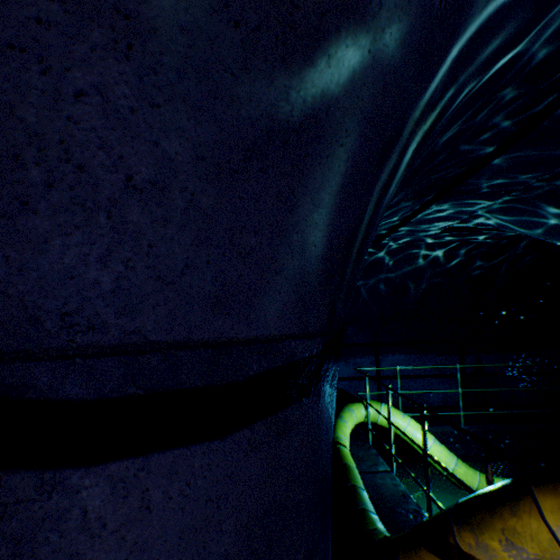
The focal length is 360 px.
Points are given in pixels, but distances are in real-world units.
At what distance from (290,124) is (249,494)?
0.90 meters

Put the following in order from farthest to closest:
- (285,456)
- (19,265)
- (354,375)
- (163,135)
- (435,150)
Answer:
(354,375) → (435,150) → (285,456) → (163,135) → (19,265)

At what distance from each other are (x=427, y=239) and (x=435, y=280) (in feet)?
6.32

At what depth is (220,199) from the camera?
2.41ft

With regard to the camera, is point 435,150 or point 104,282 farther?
point 435,150

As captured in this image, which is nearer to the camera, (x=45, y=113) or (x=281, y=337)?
(x=45, y=113)

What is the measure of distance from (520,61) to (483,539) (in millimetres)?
2533

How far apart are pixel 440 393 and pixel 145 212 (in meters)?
9.75

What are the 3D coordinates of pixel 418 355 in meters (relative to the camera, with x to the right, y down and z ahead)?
(3.40, 1.88, 9.03)

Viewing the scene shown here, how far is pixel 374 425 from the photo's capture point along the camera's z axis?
762 centimetres

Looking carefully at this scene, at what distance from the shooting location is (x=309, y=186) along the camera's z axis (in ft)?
2.95

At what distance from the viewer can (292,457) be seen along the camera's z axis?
1046 mm

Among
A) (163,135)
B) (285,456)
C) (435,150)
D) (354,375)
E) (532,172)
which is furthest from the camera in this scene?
(354,375)

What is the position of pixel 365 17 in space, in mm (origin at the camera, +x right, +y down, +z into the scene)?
(182, -567, 803)

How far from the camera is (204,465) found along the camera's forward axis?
80 cm

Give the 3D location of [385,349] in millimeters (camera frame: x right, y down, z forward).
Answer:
(2597, 1741, 9021)

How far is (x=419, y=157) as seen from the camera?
1845 millimetres

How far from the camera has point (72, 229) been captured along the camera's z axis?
0.59 m

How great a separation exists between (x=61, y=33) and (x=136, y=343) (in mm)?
511

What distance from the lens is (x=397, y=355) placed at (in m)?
9.02

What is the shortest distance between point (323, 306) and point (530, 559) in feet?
6.28

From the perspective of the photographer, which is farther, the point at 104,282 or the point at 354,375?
the point at 354,375

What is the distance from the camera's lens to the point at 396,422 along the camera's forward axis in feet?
21.7
